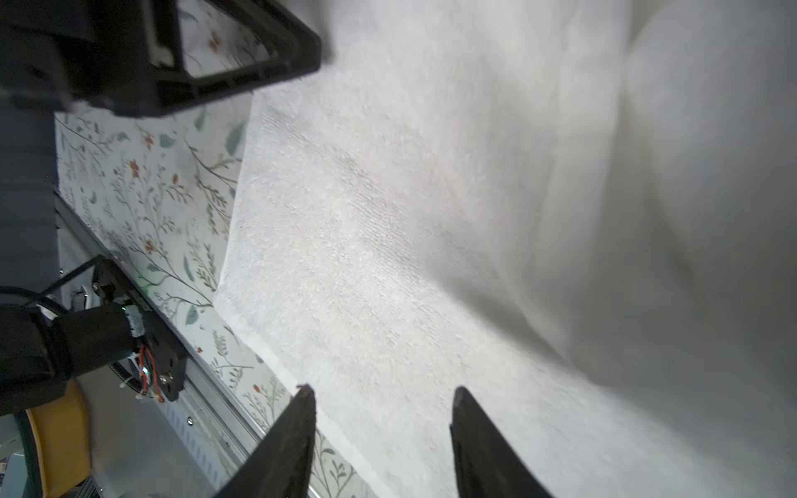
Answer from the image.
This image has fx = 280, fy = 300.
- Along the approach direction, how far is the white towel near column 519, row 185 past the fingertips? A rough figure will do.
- 5 cm
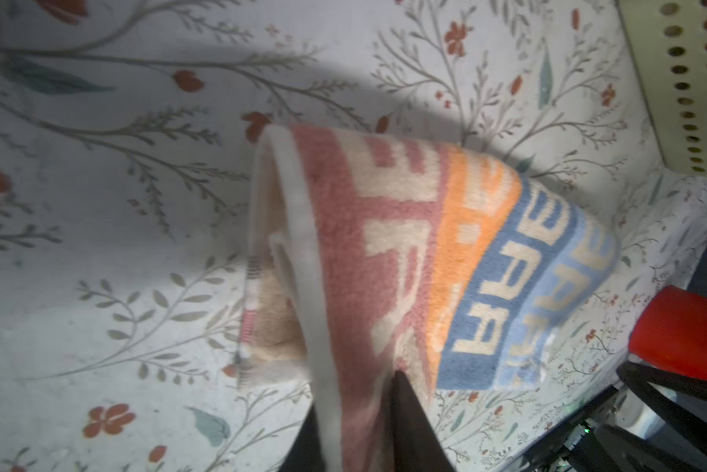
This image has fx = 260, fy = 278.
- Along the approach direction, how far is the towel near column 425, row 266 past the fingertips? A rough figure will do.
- 4 cm
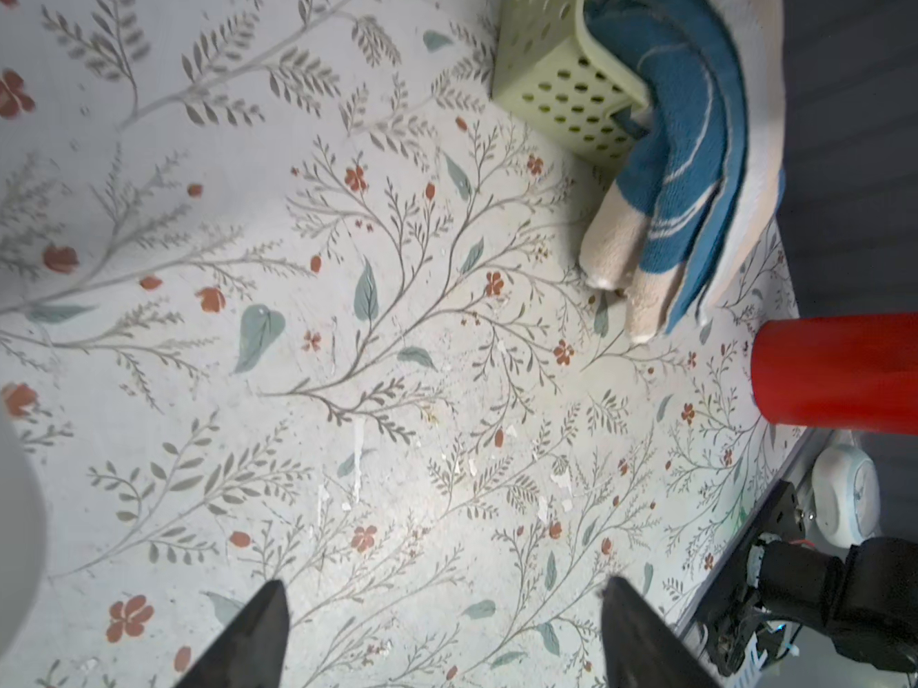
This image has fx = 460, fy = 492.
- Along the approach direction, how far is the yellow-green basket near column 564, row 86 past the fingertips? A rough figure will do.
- 25 cm
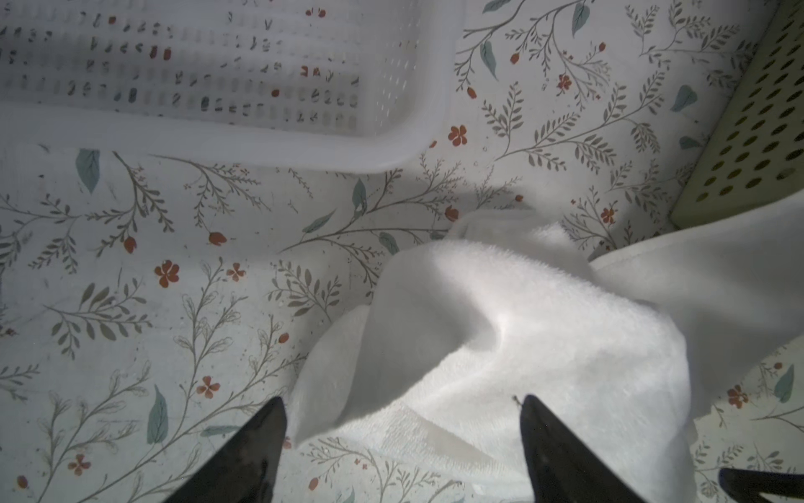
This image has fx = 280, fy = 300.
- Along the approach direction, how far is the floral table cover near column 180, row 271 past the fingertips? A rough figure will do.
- 11 cm
